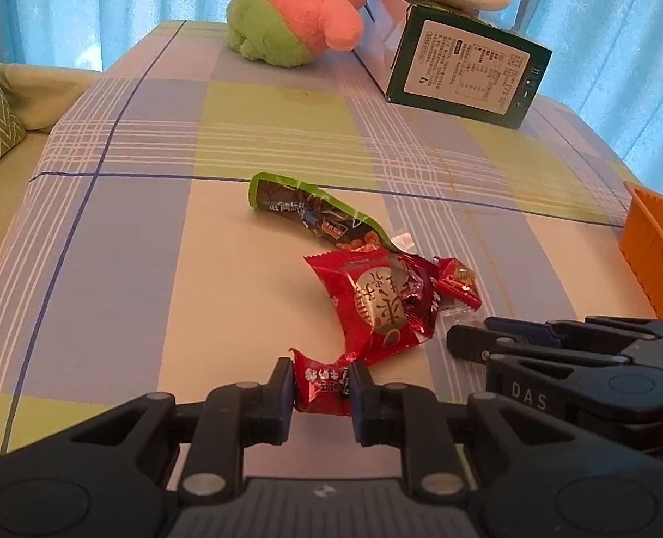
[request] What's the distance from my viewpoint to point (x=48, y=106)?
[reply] 29.9 inches.
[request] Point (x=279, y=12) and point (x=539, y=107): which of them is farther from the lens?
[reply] Point (x=539, y=107) lies farther out.
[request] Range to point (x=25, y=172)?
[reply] Point (x=25, y=172) sits about 27.5 inches away.
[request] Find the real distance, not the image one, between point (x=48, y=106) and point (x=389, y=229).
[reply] It comes to 36.9 inches.
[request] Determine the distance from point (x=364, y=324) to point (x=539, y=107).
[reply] 24.9 inches
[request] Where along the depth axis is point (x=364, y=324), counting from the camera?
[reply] Approximately 8.1 inches.
